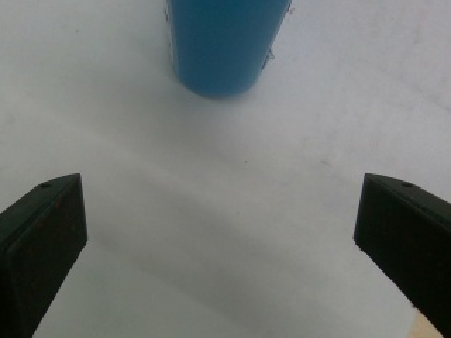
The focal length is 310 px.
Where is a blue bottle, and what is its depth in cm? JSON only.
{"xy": [223, 30], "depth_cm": 9.6}
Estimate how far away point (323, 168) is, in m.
0.150
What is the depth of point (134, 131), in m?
0.153
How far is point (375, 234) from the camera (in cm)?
8.8
